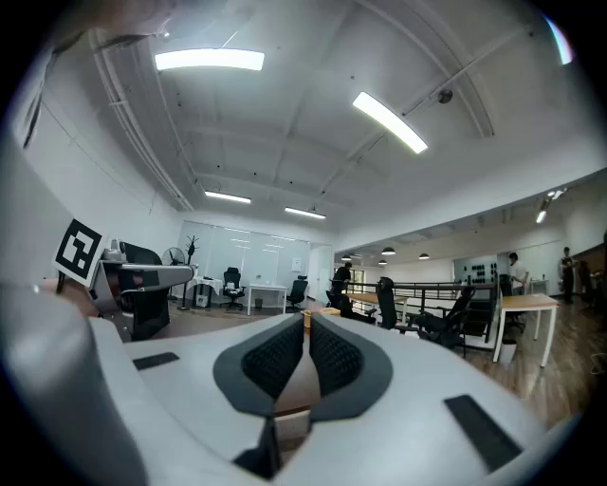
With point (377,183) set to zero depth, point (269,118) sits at -1.48 m.
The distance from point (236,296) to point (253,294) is 0.53 m.
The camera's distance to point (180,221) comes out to 3.54 m.
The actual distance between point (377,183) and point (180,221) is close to 5.89 m.
